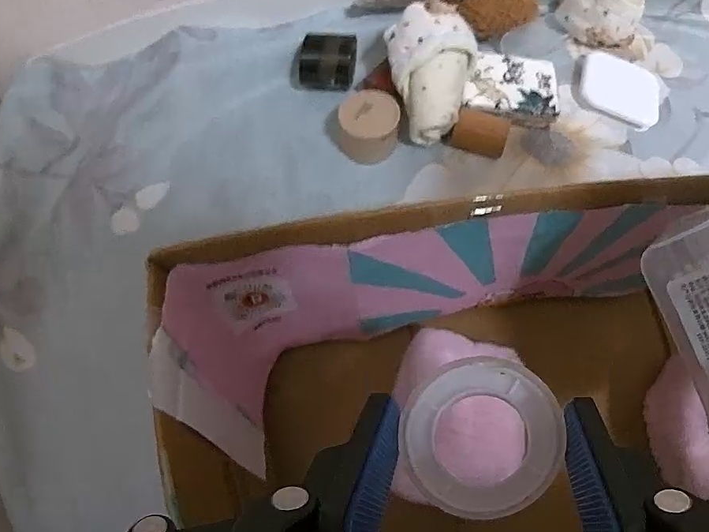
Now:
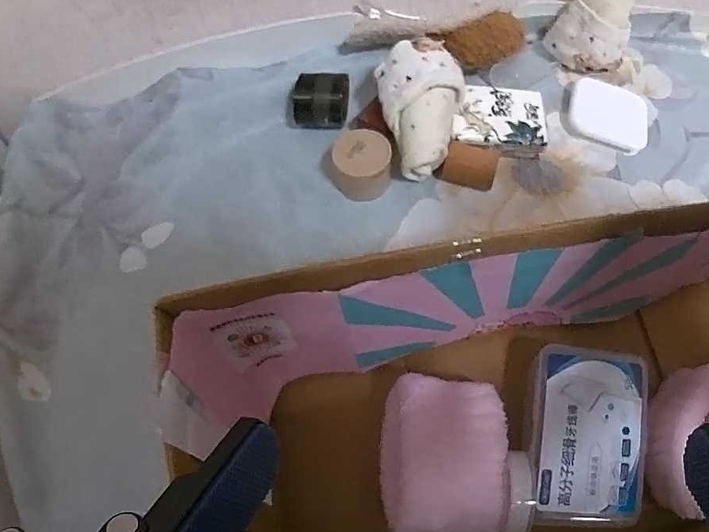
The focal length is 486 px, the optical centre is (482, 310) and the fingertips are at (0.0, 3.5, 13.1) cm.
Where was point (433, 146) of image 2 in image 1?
[443, 109]
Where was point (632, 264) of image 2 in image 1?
[649, 235]
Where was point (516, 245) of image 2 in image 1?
[537, 204]
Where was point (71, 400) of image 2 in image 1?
[56, 369]
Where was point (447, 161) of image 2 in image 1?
[457, 126]
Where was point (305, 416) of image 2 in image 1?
[302, 385]
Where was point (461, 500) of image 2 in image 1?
[471, 475]
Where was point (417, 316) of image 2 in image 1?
[427, 279]
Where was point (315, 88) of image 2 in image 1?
[323, 48]
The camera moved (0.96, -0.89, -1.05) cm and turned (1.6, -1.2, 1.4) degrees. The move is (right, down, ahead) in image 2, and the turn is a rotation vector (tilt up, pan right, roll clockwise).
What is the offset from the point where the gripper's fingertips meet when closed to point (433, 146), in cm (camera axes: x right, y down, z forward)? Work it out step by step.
Same point in image 1: (443, 109)
Lens distortion: too large to triangulate
Estimated depth ≈ 26.6 cm
Right of the camera ≈ -2.8 cm
Down from the camera ≈ -9.4 cm
Offset = (right, down, depth) − fingertips = (-2.8, -9.4, 26.6) − (0.0, 3.5, 13.1) = (-2.8, -12.9, 13.5) cm
Would the fingertips close on that exact spot? no
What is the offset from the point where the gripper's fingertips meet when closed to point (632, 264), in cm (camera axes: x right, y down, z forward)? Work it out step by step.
Same point in image 1: (649, 235)
Lens distortion: too large to triangulate
Estimated depth ≈ 22.3 cm
Right of the camera ≈ 7.1 cm
Down from the camera ≈ -2.2 cm
Offset = (right, down, depth) − fingertips = (7.1, -2.2, 22.3) − (0.0, 3.5, 13.1) = (7.1, -5.7, 9.2) cm
Would the fingertips close on that exact spot? no
